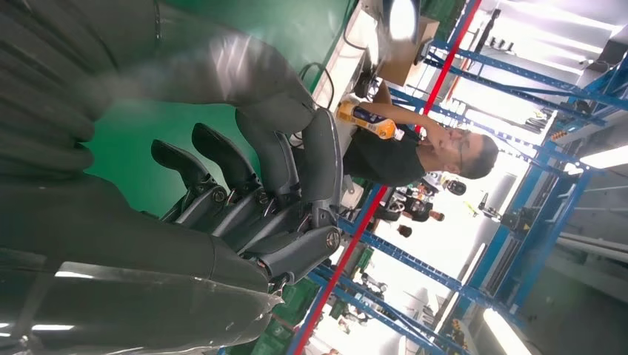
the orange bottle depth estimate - 1.0 meters.
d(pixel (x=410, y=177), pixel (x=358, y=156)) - 0.2 meters.
